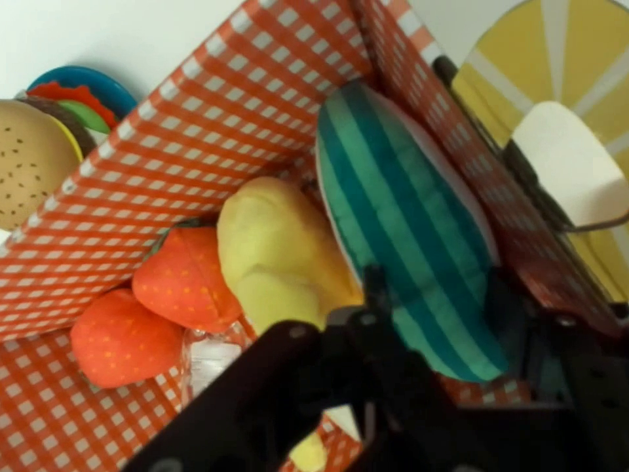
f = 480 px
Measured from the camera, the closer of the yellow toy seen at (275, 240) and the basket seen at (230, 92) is the basket.
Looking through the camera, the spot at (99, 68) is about 276 mm away.
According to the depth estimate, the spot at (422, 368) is 97 mm from the camera.
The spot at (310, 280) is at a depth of 191 mm.
